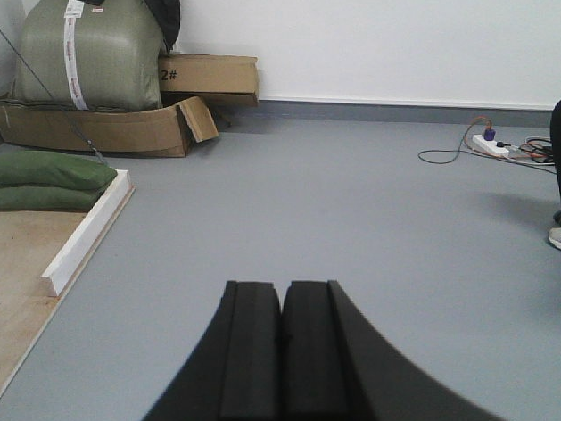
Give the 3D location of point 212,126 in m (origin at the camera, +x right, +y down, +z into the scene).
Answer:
(-0.352, -0.439, 2.278)

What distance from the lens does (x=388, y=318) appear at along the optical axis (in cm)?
131.3

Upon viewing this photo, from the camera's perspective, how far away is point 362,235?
165.2 centimetres

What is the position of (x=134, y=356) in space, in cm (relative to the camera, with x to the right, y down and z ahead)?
(-38.8, 38.7, 119.3)

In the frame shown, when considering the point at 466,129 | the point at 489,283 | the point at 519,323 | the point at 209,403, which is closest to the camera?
the point at 209,403

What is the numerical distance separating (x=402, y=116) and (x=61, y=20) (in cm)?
181.5

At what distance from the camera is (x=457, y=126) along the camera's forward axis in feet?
8.314

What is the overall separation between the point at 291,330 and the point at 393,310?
1296 mm

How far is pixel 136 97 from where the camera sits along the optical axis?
6.420 feet

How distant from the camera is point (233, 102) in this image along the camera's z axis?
229.1 cm

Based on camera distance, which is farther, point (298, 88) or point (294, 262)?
point (298, 88)

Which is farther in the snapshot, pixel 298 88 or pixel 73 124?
pixel 298 88

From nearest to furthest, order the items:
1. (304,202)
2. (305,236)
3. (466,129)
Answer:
(305,236), (304,202), (466,129)

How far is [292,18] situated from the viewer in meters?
2.292

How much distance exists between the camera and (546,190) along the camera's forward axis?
6.391 ft

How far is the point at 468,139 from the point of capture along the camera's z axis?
93.58 inches

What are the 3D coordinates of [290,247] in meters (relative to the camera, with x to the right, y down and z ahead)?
(0.035, 0.133, 1.590)

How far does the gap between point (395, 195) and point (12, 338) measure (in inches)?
57.33

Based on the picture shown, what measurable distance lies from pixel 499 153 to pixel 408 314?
1276 mm

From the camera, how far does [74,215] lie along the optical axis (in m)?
1.705

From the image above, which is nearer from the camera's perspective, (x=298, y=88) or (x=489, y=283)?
(x=489, y=283)

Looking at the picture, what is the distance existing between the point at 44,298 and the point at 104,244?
0.291 metres
